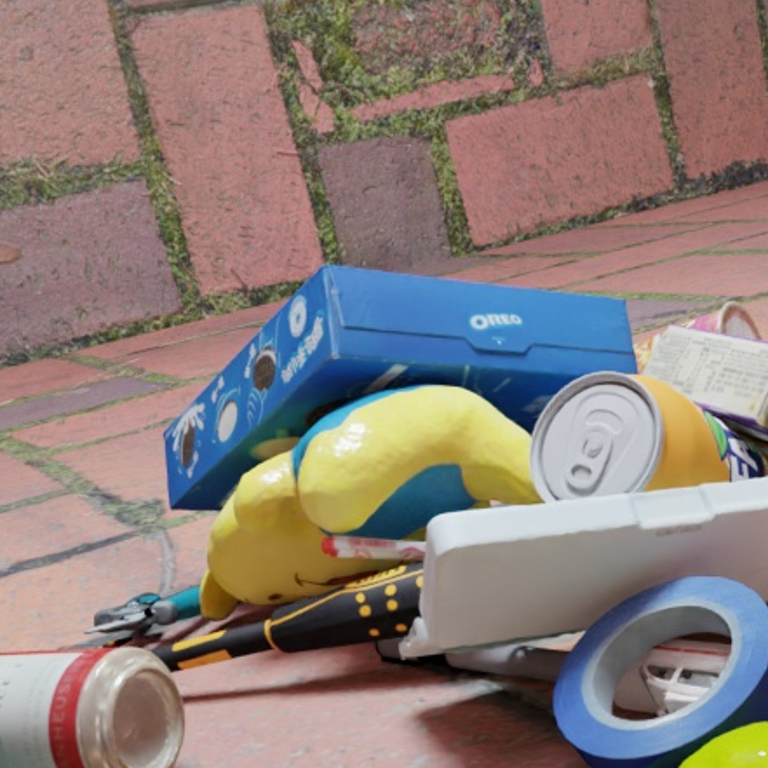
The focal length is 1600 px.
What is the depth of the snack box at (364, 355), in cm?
93.8
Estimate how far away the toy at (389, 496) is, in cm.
87.3
